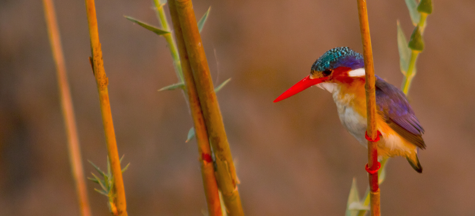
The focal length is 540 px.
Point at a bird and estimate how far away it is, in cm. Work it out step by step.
Pixel: (353, 103)
Edges: (315, 62), (422, 167)
Span in pixels = sqrt((422 - 315)^2 + (167 - 62)^2) = 150 px
Actual span ≈ 9.1 cm
Depth = focal length * actual span / span in pixels = 540 * 9.1 / 150 = 32.8 cm
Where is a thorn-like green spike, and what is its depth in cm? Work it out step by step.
Pixel: (402, 50)
Edges: (398, 20), (405, 75)
Span in pixels = sqrt((405 - 398)^2 + (75 - 20)^2) = 55 px
Actual span ≈ 2.8 cm
Depth = focal length * actual span / span in pixels = 540 * 2.8 / 55 = 27.5 cm
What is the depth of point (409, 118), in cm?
33.0
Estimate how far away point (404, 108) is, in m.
0.331
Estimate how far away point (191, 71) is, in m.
0.226
